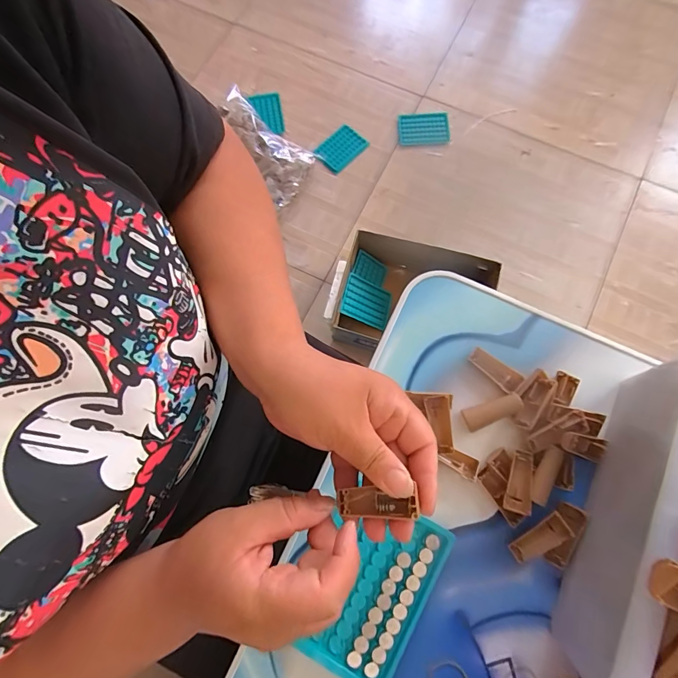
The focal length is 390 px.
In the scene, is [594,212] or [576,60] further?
[576,60]

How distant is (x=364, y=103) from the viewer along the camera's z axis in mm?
1058

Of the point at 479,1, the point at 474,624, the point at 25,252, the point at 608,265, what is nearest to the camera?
the point at 25,252

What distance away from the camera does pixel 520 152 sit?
40.83 inches

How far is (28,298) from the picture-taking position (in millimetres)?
179

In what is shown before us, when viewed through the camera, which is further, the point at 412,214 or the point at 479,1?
the point at 479,1

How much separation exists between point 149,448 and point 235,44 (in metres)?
1.263

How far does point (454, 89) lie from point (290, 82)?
1.481 ft

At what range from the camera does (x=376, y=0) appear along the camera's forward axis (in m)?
1.125

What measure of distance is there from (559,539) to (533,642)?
0.084m

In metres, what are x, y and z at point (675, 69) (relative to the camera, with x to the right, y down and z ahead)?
(0.964, -0.773, 1.105)

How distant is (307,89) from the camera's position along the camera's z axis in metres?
1.049

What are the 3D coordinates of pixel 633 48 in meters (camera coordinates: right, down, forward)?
(0.845, -0.832, 1.106)

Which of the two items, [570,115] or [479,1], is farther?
[479,1]

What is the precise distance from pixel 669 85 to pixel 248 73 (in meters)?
1.187

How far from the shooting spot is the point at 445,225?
97.8 centimetres

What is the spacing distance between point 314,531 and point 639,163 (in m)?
1.280

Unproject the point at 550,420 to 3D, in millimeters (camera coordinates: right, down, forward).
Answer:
(182, 70, 332)

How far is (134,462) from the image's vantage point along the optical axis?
22.5 cm

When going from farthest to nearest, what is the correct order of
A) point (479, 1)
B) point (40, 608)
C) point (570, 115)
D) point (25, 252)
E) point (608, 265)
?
1. point (479, 1)
2. point (570, 115)
3. point (608, 265)
4. point (40, 608)
5. point (25, 252)

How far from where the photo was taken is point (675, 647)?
0.206m

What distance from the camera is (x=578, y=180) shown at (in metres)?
1.014

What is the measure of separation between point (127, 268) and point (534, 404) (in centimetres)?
32.8
